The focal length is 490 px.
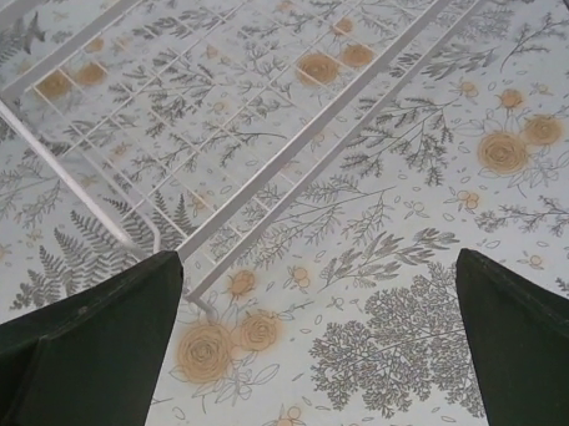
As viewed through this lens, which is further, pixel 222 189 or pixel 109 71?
pixel 109 71

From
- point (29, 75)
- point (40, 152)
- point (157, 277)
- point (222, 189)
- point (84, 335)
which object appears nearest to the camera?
point (84, 335)

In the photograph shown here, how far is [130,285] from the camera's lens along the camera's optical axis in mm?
116

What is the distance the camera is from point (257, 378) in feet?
1.14

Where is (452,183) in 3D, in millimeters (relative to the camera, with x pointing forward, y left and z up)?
(381, -134, 23)

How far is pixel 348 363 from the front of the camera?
34.1 cm

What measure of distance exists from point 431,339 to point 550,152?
182mm

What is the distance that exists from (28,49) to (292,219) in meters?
0.35

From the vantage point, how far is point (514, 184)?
37.2 cm

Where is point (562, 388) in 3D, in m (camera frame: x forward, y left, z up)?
(0.081, -0.048, -0.030)

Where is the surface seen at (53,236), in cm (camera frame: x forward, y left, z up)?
(42.2, 19.2, -1.9)

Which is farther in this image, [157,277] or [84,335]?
[157,277]

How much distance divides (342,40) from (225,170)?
169 millimetres

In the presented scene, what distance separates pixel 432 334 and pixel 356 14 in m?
0.31

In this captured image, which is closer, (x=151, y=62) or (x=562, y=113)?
(x=562, y=113)

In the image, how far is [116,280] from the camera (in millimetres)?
119

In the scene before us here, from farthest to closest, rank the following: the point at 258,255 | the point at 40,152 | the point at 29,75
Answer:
the point at 29,75
the point at 258,255
the point at 40,152

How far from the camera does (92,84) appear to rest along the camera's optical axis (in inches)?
19.07

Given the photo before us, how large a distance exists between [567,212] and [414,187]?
11.6 centimetres

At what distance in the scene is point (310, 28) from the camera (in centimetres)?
47.1

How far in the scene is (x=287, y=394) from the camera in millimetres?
339

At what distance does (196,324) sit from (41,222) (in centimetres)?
16.9

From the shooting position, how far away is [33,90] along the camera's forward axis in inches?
19.40
